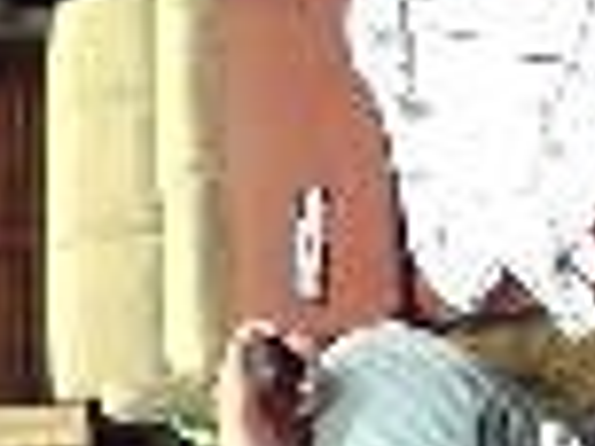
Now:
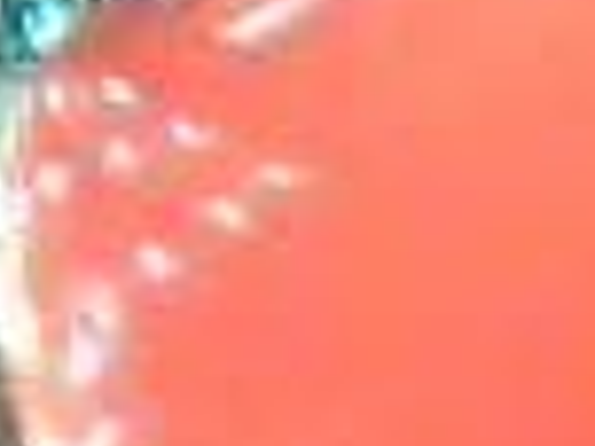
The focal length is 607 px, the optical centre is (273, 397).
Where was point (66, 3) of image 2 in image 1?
out of view
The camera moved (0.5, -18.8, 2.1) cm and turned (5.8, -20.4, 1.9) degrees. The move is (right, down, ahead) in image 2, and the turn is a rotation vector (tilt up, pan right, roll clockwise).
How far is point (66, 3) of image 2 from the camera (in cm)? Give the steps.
Same point in image 1: out of view, so can't triangulate
Estimated depth ≈ 295.6 cm
